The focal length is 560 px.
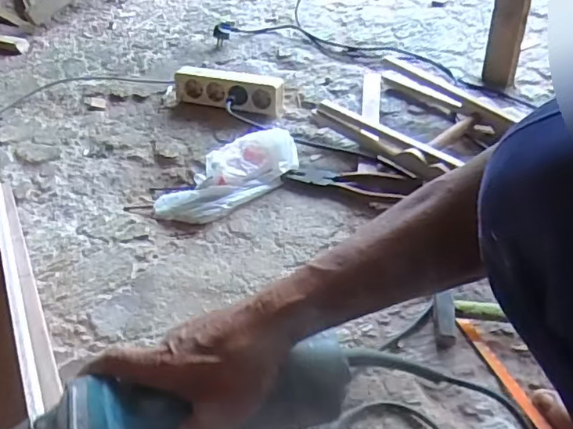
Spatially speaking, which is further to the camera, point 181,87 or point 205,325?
point 181,87

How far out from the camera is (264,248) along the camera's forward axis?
0.734 m

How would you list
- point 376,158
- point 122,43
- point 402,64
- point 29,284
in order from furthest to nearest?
1. point 122,43
2. point 402,64
3. point 376,158
4. point 29,284

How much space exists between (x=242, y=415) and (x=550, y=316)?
187 millimetres

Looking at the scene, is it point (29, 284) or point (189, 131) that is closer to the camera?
point (29, 284)

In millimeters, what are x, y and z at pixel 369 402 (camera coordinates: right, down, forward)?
(79, 182, 572)

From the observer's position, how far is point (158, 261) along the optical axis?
71.4cm

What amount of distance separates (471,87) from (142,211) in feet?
1.951

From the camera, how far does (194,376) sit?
373 mm

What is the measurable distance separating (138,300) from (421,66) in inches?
26.80

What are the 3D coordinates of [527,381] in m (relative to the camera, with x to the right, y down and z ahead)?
(0.239, 0.166, 0.601)

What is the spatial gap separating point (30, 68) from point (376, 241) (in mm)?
1005

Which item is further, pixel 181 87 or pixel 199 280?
pixel 181 87

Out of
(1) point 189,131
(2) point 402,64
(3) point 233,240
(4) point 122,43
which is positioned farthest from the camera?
(4) point 122,43

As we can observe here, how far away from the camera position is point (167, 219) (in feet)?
2.588

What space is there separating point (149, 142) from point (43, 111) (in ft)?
0.821

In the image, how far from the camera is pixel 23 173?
85.8cm

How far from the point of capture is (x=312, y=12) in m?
1.252

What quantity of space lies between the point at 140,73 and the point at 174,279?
0.580m

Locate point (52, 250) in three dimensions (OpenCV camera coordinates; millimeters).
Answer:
(-316, 49, 734)

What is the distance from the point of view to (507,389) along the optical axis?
23.32 inches

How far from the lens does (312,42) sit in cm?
116.0

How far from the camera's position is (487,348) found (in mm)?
632
